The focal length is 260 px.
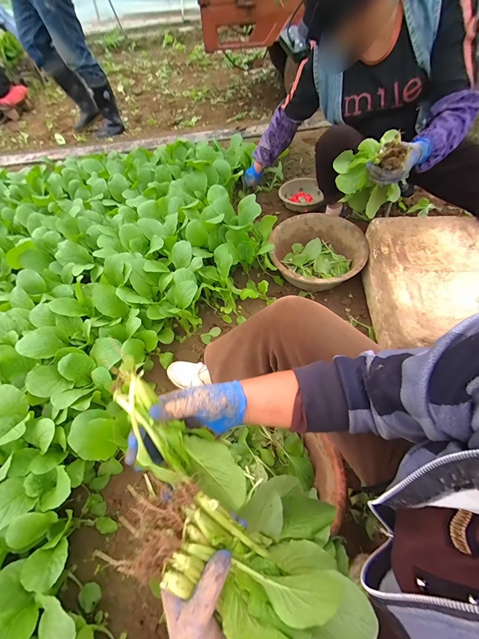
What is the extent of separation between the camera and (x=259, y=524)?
331 millimetres

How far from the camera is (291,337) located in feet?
1.524

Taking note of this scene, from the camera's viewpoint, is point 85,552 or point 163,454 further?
point 85,552

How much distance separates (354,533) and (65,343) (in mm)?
921

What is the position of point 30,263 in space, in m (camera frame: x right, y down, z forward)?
(-0.771, -0.205, 0.979)

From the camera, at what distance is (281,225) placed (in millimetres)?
1037

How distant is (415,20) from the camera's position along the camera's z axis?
2.072 feet

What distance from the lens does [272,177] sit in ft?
4.613

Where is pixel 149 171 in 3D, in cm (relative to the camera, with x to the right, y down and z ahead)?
(-40.0, -65.8, 117.9)

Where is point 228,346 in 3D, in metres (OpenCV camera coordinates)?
(-0.026, 0.063, 0.619)

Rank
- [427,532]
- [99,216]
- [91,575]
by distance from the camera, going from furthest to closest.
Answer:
[99,216] > [91,575] > [427,532]

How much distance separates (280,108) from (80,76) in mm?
1419

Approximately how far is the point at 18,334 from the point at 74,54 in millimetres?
1674

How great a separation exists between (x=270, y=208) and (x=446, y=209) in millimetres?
799

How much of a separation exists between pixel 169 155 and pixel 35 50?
1.145 m

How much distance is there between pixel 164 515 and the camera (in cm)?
27.4

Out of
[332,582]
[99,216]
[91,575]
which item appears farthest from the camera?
[99,216]

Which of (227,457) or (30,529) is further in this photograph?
(30,529)

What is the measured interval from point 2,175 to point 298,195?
58.80 inches

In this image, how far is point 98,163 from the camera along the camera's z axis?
4.253 ft

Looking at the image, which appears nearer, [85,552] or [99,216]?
[85,552]

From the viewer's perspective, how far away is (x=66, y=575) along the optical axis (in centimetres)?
60.4

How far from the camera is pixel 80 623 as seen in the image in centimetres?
51.3
